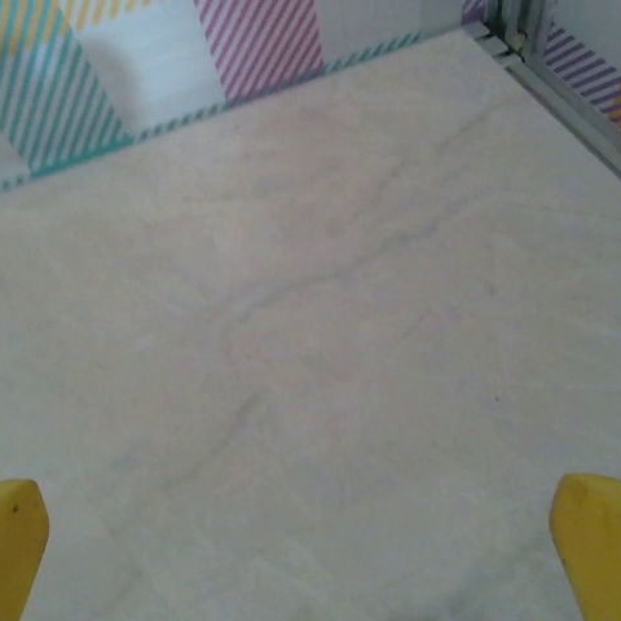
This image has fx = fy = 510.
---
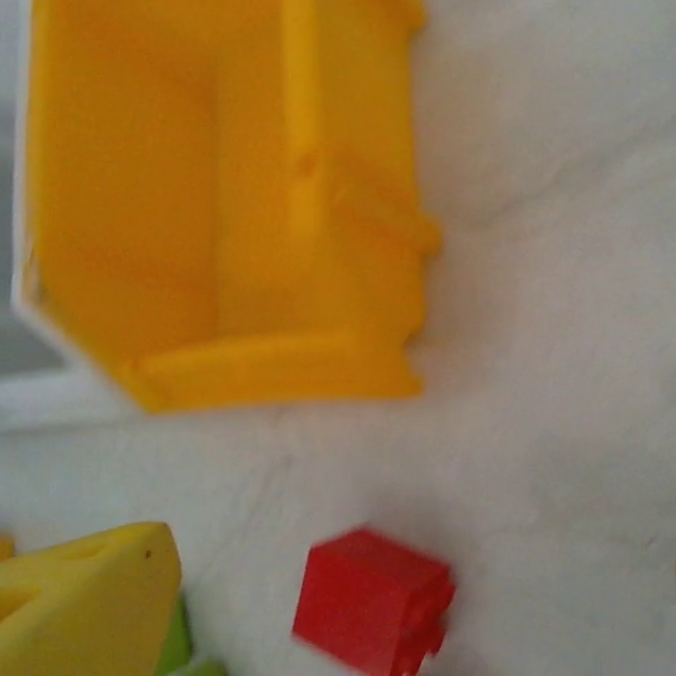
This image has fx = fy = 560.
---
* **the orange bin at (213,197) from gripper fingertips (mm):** 208
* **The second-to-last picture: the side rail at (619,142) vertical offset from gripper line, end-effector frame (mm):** up 26
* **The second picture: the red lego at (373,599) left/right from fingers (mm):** left 15
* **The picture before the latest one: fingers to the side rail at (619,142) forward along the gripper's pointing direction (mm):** 281
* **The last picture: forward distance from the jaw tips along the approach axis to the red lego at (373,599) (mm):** 50
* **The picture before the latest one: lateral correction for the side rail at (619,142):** right
